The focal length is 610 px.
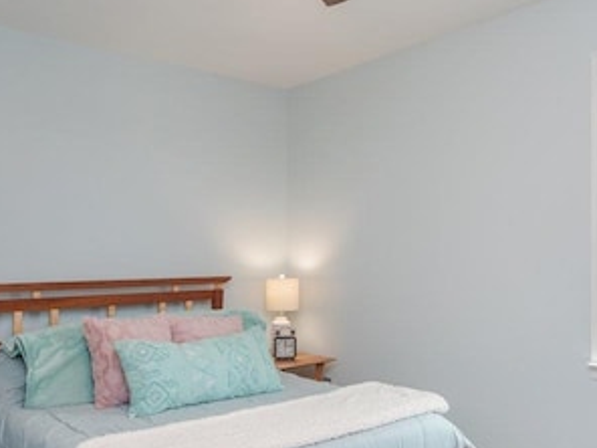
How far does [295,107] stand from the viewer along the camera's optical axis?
4741mm

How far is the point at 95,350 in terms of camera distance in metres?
3.01

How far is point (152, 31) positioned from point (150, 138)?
726mm

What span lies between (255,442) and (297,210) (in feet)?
8.88

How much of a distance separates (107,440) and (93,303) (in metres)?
1.74

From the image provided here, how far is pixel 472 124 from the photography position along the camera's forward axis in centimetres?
344

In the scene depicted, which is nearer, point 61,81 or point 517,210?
point 517,210

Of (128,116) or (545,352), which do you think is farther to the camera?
(128,116)

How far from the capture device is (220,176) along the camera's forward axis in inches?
174

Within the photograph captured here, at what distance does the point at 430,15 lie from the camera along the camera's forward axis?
3.34 metres

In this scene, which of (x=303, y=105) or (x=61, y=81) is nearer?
(x=61, y=81)

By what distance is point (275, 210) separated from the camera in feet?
15.5

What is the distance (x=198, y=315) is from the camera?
357 centimetres

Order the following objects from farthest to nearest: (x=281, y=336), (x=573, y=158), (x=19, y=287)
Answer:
(x=281, y=336)
(x=19, y=287)
(x=573, y=158)

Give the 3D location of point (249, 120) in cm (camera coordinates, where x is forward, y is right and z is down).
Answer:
(462, -35, -75)

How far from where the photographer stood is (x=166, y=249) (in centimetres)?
414

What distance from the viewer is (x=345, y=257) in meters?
4.26

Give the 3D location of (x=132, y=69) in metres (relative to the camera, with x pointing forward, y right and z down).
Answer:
(4.07, -1.04, -0.96)

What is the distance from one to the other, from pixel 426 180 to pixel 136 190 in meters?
1.84

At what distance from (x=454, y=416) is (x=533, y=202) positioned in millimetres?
1314

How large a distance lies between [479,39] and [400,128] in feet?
2.36

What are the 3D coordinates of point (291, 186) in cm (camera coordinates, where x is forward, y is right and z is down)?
(475, -4, -27)

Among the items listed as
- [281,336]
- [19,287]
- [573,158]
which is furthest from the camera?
[281,336]
